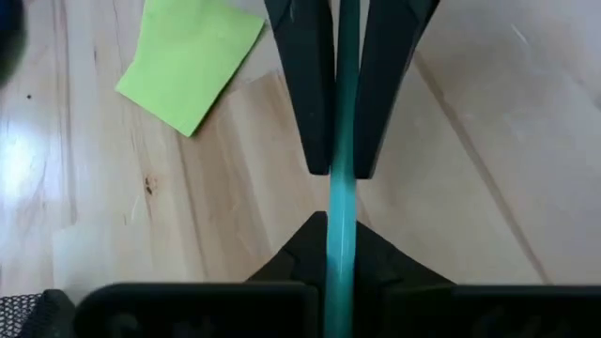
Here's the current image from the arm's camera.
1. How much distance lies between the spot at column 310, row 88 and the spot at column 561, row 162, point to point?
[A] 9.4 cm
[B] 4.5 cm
[A]
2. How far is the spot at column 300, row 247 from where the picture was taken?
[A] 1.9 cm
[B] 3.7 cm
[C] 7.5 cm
[C]
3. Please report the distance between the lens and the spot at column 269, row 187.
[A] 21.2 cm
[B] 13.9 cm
[B]
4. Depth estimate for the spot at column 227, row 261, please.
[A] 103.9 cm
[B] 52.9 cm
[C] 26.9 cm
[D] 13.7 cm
[D]
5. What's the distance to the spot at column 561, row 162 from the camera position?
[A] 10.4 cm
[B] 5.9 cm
[A]
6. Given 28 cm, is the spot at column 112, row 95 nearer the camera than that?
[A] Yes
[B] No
[A]
